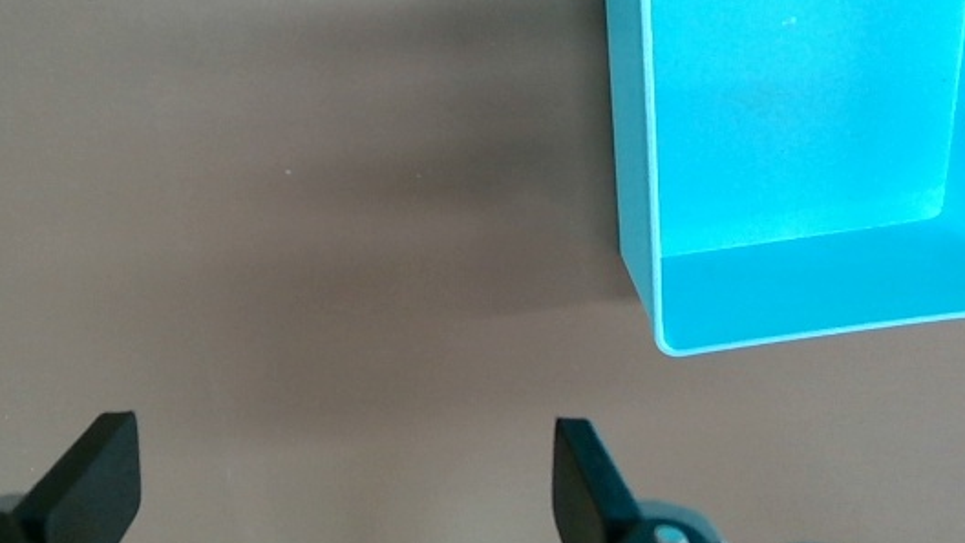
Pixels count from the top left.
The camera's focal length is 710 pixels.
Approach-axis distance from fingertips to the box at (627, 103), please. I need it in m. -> Still 0.252 m.
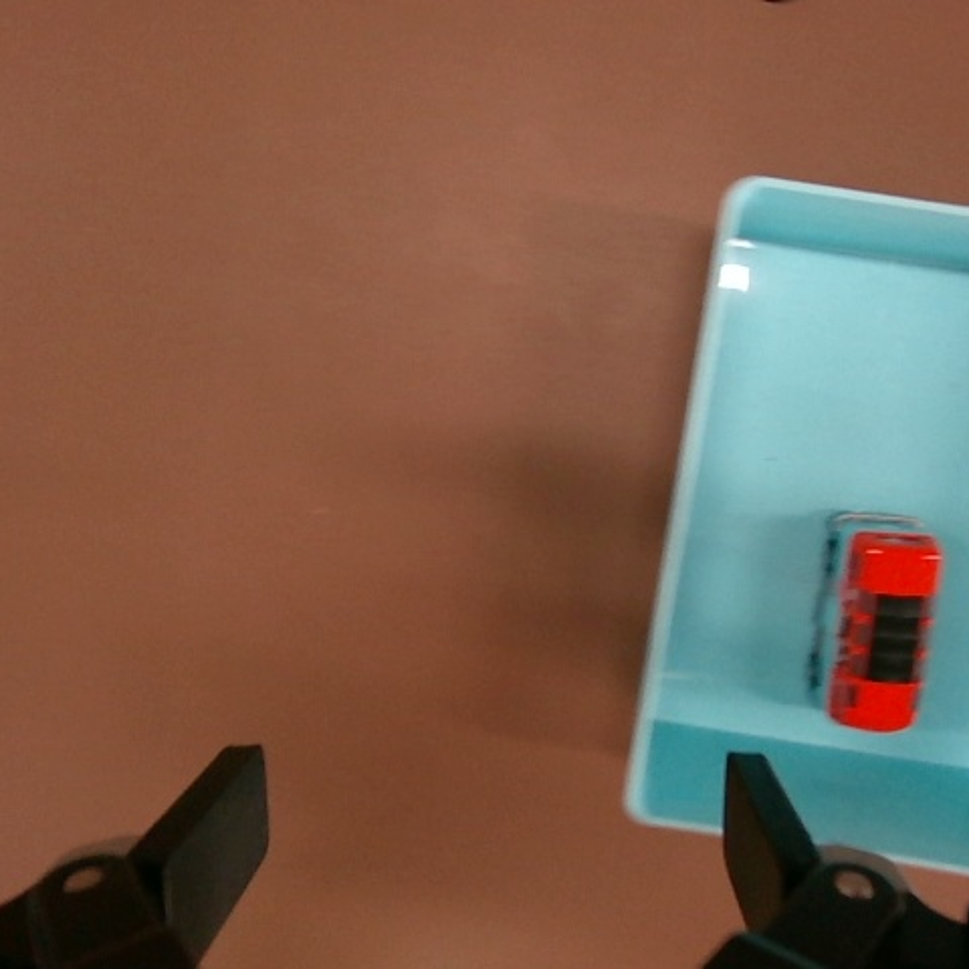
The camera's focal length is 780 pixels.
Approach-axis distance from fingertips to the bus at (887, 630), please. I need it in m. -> Still 0.250 m.
